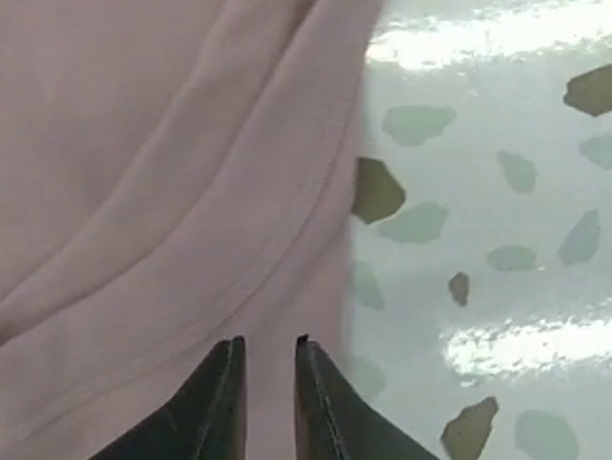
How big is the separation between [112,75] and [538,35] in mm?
102

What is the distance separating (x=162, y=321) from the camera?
18.6cm

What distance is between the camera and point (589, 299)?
0.628 feet

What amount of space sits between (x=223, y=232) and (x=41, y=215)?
0.156ft

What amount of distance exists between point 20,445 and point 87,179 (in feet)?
0.238

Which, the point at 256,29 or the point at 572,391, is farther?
the point at 572,391

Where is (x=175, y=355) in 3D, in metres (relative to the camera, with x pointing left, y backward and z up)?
(0.034, -0.191, -0.032)

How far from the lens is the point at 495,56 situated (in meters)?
0.184

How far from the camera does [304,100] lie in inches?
6.93

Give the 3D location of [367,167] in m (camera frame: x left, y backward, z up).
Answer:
(-0.015, -0.189, 0.015)

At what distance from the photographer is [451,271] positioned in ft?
0.629

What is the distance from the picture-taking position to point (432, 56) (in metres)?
0.184

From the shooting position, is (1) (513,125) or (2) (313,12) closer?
(2) (313,12)

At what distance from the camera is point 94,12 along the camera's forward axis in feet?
0.596

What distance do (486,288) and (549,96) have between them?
0.049 metres

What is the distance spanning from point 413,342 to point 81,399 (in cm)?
8.7

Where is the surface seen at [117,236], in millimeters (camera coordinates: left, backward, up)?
(46, -183, -2)

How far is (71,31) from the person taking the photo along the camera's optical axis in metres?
0.183

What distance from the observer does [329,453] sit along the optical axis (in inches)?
3.47
